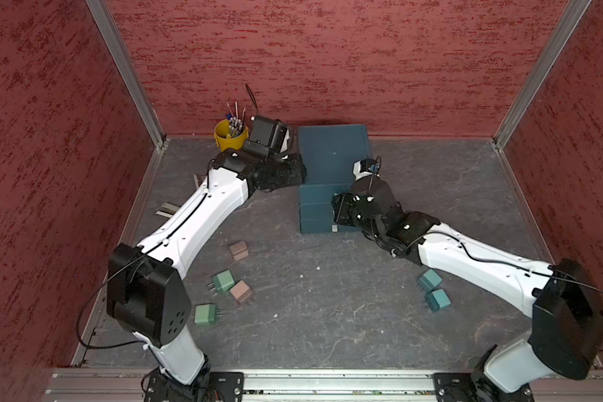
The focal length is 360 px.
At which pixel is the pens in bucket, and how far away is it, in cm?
(236, 122), 103.4 cm
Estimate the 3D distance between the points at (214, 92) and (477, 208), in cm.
87.7
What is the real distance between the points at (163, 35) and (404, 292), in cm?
93.2
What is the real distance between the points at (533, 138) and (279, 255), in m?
0.85
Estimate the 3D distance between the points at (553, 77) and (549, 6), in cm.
20.1
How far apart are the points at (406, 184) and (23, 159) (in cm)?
95.3
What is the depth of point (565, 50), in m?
0.97
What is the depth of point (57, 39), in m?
0.78
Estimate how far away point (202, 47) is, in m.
1.00
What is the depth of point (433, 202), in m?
1.07
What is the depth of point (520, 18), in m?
0.94
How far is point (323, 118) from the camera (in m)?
1.21
